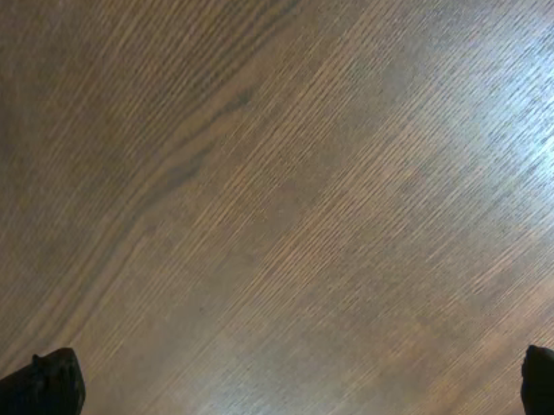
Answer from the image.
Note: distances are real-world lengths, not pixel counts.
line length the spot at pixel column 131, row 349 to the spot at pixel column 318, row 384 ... 131 millimetres
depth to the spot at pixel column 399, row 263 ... 271 millimetres
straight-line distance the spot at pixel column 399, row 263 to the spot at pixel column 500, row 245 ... 64 millimetres
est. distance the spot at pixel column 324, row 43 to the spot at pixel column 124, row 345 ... 227 millimetres
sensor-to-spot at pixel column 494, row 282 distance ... 276 millimetres
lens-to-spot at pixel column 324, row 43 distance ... 224 millimetres
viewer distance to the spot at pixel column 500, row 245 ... 267 millimetres
